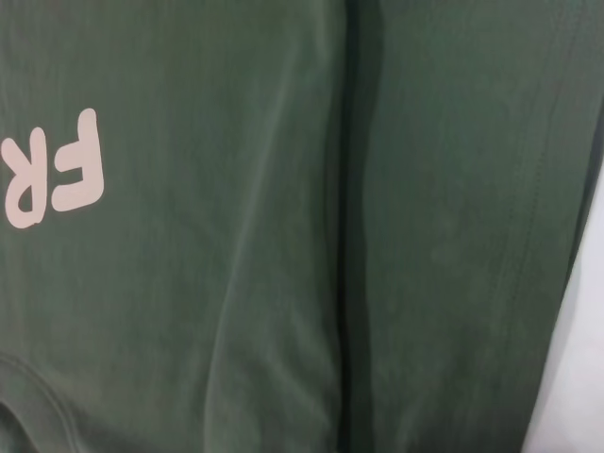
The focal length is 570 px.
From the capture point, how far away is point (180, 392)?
0.813 ft

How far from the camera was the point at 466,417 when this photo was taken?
0.194 m

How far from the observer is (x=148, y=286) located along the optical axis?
0.854 ft

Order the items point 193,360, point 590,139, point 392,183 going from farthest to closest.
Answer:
1. point 193,360
2. point 392,183
3. point 590,139

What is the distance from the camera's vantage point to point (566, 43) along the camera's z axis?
0.618ft

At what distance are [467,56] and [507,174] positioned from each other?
0.045 meters

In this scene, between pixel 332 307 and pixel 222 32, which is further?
pixel 222 32

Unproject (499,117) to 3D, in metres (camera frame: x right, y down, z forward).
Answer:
(0.066, -0.038, 0.196)

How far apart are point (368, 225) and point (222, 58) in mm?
102

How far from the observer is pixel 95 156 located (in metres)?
0.282

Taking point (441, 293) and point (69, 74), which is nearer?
point (441, 293)

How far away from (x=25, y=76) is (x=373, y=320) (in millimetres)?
234

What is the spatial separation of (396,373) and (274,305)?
0.174 feet

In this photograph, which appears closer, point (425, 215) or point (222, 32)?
point (425, 215)

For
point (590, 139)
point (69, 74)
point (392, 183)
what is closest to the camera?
point (590, 139)

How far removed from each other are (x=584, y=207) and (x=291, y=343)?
0.367 ft

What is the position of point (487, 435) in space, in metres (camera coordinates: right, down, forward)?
(0.060, 0.068, 0.191)

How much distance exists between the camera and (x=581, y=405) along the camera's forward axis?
18.0 cm

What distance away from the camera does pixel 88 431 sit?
270 millimetres

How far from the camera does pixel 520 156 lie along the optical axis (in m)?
0.192

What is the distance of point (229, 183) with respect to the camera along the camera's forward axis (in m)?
0.244

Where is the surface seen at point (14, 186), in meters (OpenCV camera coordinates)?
(-0.157, -0.023, 0.310)
